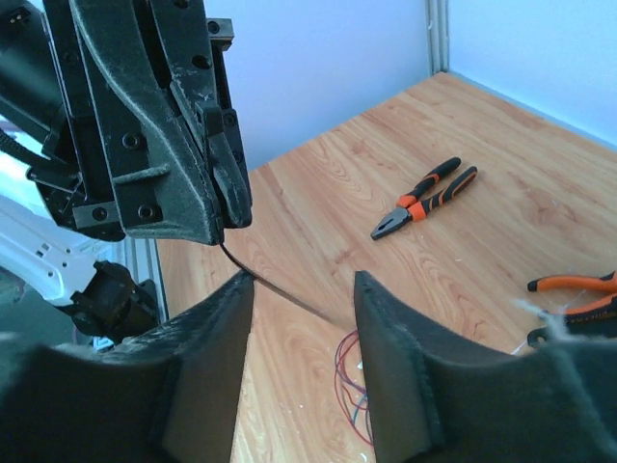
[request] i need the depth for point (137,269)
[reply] About 69.1 centimeters.
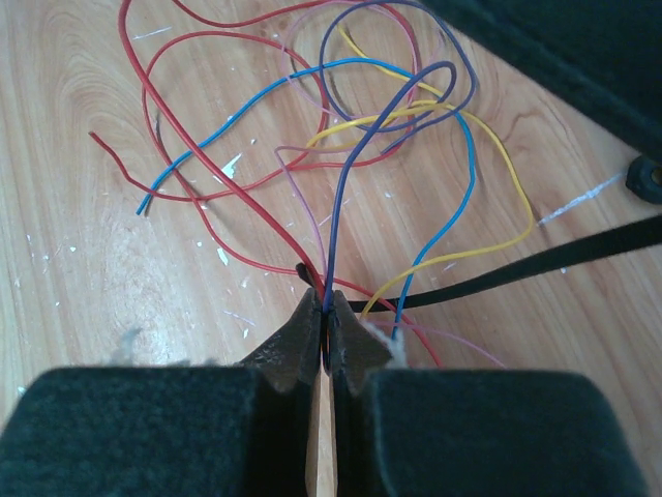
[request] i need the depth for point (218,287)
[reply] About 19.0 centimeters.
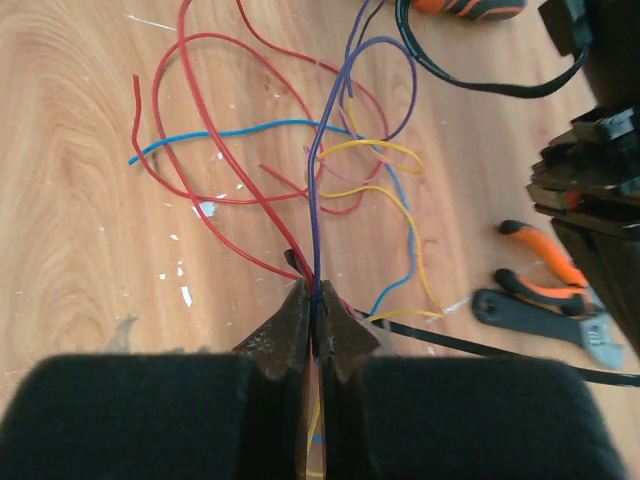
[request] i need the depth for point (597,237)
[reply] About 11.7 centimeters.
